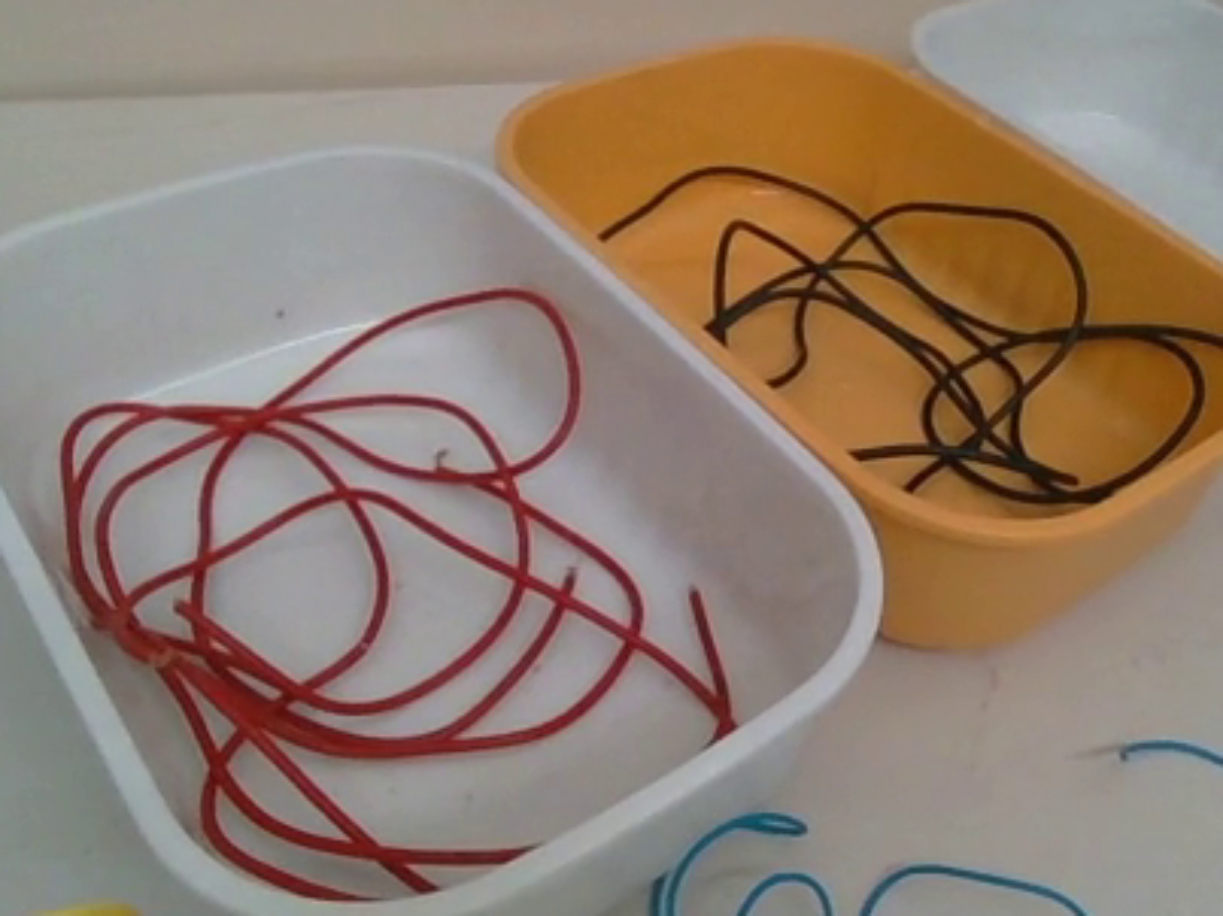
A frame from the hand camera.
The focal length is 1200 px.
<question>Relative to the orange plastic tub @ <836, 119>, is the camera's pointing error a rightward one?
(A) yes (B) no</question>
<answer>(B)</answer>
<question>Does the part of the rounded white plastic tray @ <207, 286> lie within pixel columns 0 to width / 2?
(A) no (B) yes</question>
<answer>(B)</answer>
